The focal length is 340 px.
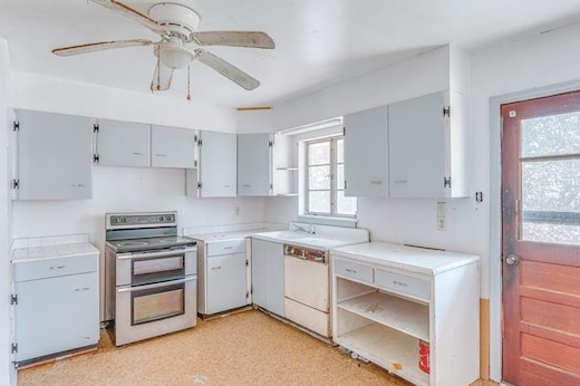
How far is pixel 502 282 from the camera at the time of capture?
2481 millimetres

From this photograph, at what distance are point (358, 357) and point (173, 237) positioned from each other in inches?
87.9

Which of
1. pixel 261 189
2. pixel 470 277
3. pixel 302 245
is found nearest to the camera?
pixel 470 277

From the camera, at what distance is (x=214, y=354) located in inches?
112

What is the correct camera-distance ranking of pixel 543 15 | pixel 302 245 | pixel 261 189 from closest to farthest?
pixel 543 15 → pixel 302 245 → pixel 261 189

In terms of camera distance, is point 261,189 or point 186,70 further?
point 261,189

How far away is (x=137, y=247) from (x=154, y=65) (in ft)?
5.28

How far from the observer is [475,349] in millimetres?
2522

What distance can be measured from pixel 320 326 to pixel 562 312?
1740 millimetres

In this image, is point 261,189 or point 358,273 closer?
point 358,273

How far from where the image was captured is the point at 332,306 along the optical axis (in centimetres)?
293

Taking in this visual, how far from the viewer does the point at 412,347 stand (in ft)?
8.90

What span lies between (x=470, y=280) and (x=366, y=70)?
6.10 feet

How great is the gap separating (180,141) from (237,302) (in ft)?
6.23

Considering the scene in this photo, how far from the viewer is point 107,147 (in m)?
3.16

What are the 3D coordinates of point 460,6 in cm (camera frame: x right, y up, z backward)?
(95, 105, -193)

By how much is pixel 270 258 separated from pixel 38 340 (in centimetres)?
210

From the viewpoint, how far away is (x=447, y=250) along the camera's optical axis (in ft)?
9.02

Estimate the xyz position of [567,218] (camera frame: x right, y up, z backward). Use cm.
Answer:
(175, -16, -223)

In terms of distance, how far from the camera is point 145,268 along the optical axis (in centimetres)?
308

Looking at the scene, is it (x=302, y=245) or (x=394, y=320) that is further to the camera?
(x=302, y=245)

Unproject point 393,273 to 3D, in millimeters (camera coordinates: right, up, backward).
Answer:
(734, -579, -2454)

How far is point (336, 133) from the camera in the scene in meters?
3.79
